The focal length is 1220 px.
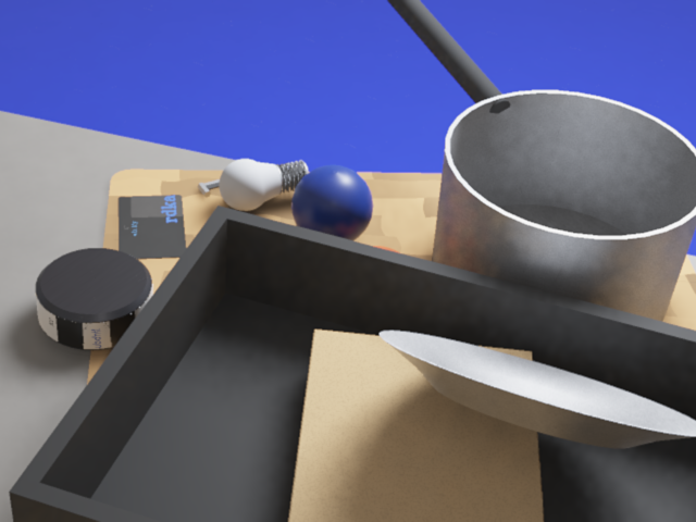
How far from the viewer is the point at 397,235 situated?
40.52 inches

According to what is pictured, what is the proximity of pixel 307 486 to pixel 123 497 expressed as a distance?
4.89 inches

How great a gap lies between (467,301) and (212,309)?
0.195 m

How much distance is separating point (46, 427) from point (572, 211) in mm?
491

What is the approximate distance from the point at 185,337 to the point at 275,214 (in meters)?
0.191

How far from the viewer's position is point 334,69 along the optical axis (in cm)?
244.6

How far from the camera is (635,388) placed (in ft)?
2.874

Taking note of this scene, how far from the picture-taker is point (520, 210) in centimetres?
106.4

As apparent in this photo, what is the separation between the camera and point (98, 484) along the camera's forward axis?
31.04 inches

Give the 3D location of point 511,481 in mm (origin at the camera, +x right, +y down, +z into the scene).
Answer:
(102, 138, 767)

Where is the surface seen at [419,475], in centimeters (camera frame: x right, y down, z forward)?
(4.4, 13.4, 76.4)

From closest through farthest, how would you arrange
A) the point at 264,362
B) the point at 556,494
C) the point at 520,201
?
the point at 556,494 → the point at 264,362 → the point at 520,201

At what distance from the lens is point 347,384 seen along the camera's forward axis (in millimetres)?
823

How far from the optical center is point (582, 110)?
39.89 inches

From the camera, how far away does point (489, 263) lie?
2.953ft

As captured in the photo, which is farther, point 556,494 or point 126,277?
point 126,277

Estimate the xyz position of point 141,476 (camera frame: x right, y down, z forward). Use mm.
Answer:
(-135, 141, 799)

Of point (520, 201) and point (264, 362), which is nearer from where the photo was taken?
point (264, 362)

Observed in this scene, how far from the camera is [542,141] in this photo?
103.4 centimetres

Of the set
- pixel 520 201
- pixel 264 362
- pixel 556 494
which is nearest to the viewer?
pixel 556 494

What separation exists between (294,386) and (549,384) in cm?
18.1

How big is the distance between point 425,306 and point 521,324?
7.1cm
